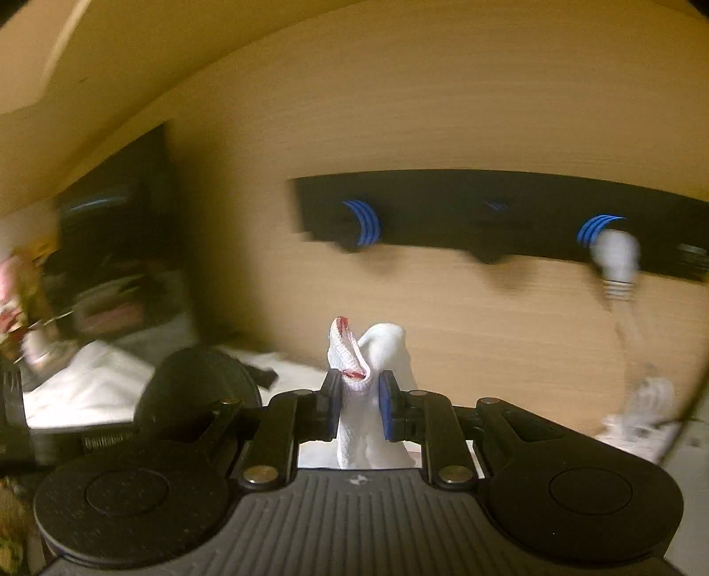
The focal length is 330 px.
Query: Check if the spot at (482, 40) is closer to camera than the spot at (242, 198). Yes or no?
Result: yes
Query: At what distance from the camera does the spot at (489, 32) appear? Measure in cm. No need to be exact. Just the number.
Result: 22
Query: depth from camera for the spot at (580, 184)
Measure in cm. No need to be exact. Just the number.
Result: 24
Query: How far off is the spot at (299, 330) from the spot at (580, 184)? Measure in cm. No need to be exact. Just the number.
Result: 43
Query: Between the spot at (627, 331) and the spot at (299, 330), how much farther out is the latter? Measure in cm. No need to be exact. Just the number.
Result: 23
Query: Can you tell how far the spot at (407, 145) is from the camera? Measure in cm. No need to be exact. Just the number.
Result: 31
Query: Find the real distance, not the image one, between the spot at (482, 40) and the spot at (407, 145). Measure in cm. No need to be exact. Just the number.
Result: 14
